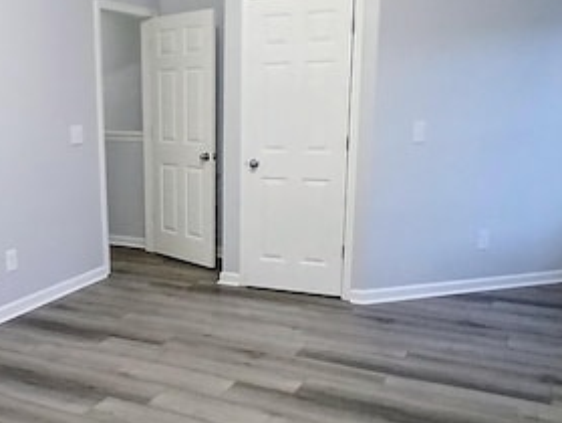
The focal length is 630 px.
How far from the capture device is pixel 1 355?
10.7ft

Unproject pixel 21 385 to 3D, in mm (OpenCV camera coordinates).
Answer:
(-1283, 862, 2922)

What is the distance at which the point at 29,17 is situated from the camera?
151 inches

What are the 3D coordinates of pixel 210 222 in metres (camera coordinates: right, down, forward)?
(-0.60, 0.10, 5.13)

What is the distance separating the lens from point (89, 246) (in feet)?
15.1

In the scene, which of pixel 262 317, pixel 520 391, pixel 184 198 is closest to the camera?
pixel 520 391

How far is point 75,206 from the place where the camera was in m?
4.42

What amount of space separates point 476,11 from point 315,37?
3.37 ft

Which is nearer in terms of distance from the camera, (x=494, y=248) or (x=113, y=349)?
(x=113, y=349)

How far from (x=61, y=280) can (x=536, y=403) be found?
9.84 ft

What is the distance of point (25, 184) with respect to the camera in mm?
3904

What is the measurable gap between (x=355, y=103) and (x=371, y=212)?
0.72 m

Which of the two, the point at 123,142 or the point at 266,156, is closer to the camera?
the point at 266,156

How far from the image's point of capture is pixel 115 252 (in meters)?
5.60

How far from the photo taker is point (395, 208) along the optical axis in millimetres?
4387

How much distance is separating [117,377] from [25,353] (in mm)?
637

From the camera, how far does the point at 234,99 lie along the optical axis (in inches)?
177

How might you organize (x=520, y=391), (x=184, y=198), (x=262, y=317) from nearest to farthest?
1. (x=520, y=391)
2. (x=262, y=317)
3. (x=184, y=198)

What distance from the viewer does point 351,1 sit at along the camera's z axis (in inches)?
164

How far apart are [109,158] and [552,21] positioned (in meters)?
3.68

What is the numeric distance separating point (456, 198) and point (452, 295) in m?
0.67

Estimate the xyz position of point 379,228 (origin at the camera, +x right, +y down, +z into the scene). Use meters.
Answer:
(0.62, 0.12, 4.37)

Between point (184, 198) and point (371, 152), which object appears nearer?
point (371, 152)
